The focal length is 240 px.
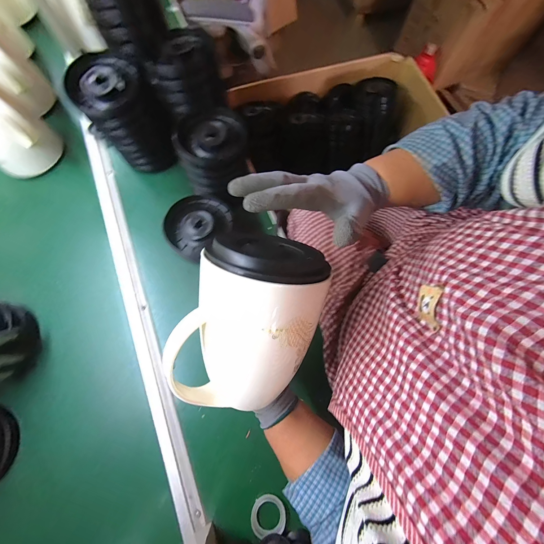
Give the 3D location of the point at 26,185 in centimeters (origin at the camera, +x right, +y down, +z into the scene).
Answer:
(-60.8, -21.3, 60.2)

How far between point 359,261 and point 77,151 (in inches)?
30.70

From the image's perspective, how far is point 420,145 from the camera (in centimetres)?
28.1

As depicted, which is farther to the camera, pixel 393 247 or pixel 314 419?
pixel 393 247

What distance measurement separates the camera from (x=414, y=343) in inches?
8.93

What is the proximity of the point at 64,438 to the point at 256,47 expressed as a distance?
145.7cm

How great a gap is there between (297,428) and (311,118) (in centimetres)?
87.6

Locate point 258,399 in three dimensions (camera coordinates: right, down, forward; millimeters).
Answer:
(-17, 161, 309)

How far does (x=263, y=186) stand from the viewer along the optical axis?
0.24 m

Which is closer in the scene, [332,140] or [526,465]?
[526,465]

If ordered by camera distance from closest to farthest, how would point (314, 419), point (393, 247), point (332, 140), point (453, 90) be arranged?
point (314, 419) < point (393, 247) < point (332, 140) < point (453, 90)

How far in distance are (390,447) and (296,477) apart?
180 millimetres

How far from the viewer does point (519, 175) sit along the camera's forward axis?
234 millimetres

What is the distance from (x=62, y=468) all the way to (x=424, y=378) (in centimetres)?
60.4

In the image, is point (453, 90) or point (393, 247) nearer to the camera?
point (393, 247)

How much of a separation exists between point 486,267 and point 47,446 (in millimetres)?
703

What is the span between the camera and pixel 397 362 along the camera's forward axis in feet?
0.77

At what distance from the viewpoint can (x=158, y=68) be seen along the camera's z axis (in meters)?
0.46

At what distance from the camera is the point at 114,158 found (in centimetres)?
61.3

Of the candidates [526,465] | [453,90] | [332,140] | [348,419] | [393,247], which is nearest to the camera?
[526,465]

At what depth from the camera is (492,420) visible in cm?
16.5

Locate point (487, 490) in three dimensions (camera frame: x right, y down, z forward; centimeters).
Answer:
(12.9, 13.0, 14.5)

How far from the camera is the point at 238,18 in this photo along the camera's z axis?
0.95m
